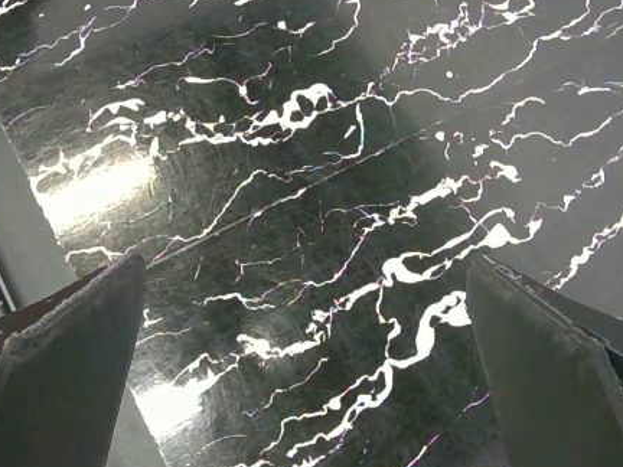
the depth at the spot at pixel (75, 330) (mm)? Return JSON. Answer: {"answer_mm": 107}
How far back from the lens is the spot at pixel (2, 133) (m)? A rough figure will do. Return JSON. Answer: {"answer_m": 0.35}
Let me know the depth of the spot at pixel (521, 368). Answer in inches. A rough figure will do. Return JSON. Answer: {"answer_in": 5}
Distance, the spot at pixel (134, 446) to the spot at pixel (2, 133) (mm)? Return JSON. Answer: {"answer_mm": 209}
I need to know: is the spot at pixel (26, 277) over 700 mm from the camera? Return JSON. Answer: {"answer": false}
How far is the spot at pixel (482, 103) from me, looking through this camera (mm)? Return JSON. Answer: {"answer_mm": 405}
